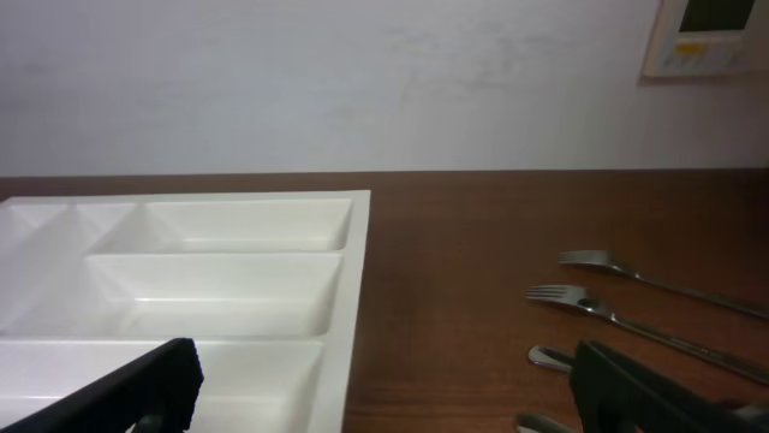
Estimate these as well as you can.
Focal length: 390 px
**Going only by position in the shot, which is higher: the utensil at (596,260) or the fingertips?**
the utensil at (596,260)

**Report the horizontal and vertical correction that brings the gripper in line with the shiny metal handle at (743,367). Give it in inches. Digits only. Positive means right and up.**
(10.5, -5.9)

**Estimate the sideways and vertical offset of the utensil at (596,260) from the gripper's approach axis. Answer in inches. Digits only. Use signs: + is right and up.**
(8.4, -5.2)

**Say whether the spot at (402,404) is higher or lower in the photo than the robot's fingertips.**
lower

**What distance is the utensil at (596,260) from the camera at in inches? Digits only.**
15.3

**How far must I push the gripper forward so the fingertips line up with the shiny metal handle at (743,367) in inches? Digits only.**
5.6

